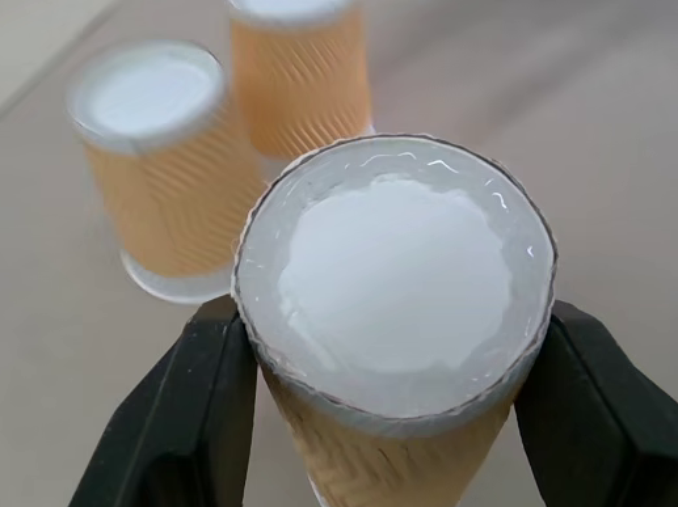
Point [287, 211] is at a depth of 0.091 metres.
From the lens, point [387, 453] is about 0.077 metres away.
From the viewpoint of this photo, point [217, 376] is 0.069 metres away.
